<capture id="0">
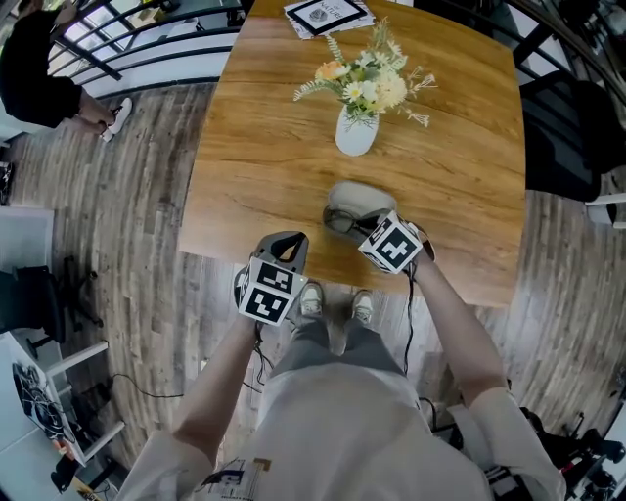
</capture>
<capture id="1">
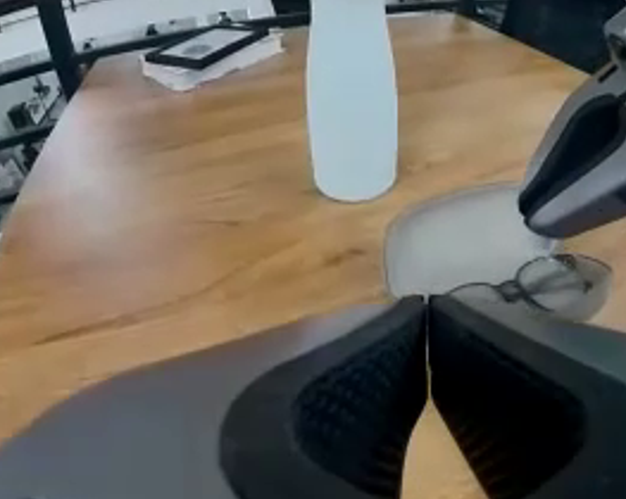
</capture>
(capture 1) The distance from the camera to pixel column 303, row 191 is 16 inches.
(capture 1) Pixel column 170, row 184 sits 18 inches from the camera.
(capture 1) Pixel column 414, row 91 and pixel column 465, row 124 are 5 inches apart.
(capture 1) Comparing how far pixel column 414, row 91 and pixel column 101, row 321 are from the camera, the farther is pixel column 414, row 91.
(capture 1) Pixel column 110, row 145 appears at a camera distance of 20 inches.
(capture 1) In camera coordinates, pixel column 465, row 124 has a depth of 18 inches.
